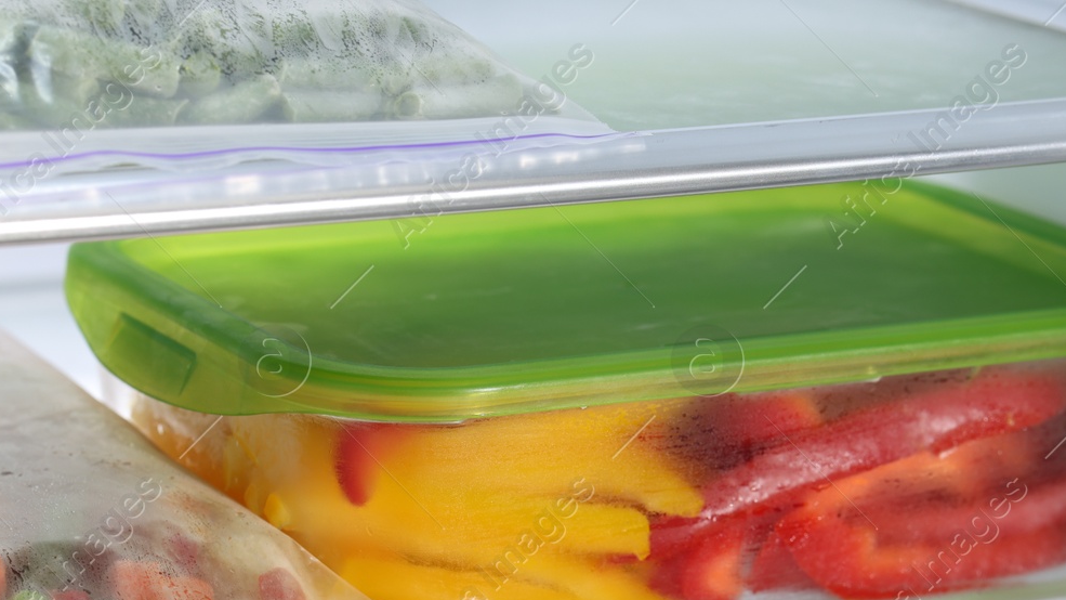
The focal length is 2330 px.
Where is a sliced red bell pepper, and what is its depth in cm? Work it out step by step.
Position in the image: (889, 435)
Endpoints: (705, 494), (1065, 387)
Apparent span = sqrt((1065 - 705)**2 + (494 - 387)**2) = 376 px
True span ~ 7.6 cm
Distance from the camera = focal length * true span / apparent span = 2330 * 7.6 / 376 = 47.1 cm
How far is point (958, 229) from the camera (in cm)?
54.1
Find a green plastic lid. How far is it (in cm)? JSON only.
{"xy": [612, 303], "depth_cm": 49.0}
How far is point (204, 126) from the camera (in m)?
0.407
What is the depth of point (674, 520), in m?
0.462
